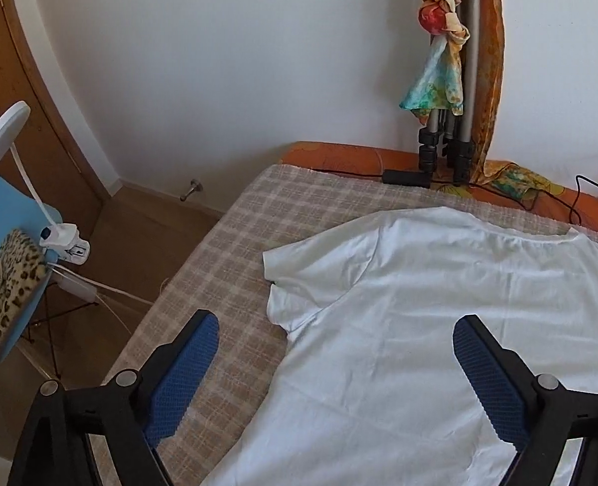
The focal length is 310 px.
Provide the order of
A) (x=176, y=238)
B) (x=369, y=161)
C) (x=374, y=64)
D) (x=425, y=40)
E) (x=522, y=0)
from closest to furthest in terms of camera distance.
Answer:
1. (x=522, y=0)
2. (x=425, y=40)
3. (x=374, y=64)
4. (x=369, y=161)
5. (x=176, y=238)

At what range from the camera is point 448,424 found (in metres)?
0.20

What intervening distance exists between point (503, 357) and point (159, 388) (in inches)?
3.85

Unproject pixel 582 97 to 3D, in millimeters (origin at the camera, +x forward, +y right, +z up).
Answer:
(223, 343, 179)

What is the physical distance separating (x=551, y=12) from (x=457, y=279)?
33.4 centimetres

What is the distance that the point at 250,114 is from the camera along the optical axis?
578mm

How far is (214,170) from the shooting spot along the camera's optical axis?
0.82 metres

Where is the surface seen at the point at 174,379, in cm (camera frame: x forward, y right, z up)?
(7.8, -3.7, -3.9)

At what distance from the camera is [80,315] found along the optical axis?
950 millimetres

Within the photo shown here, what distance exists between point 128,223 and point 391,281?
3.896 feet

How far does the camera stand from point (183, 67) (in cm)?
56.0

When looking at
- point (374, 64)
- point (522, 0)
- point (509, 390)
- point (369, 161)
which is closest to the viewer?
point (509, 390)

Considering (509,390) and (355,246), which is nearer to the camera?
(509,390)

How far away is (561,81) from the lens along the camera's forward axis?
230 millimetres

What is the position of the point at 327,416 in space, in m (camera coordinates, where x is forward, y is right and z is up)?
(0.237, 0.021, -0.151)

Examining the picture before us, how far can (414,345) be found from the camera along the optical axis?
0.848 feet

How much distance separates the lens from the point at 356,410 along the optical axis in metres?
0.23

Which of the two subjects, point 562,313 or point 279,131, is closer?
point 562,313

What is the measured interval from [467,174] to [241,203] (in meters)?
0.33

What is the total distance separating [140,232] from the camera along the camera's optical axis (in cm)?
109.9

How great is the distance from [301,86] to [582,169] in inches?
18.24

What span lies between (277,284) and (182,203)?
0.90m

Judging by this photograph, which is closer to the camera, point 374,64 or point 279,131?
point 374,64
